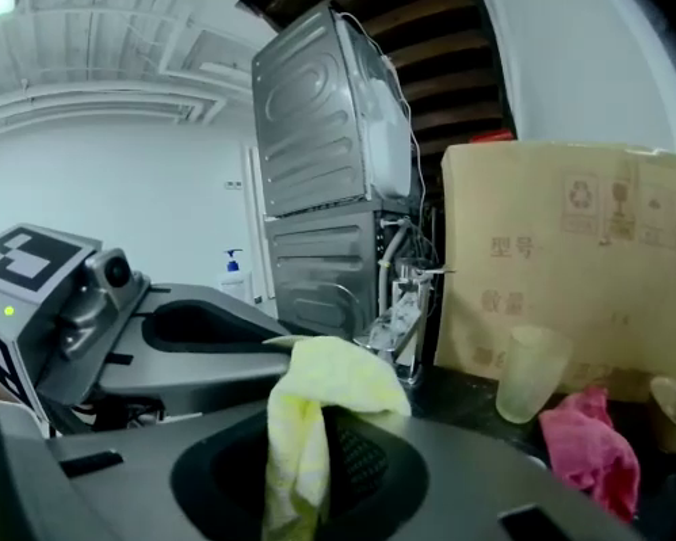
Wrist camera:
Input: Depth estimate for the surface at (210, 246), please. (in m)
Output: 1.876 m
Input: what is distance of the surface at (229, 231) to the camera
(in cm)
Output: 203.9 cm
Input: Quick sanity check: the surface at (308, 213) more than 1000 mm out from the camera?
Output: No
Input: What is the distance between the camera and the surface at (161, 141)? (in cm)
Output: 139.6 cm
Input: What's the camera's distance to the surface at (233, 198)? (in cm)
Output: 206.1 cm
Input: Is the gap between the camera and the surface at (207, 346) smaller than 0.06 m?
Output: No
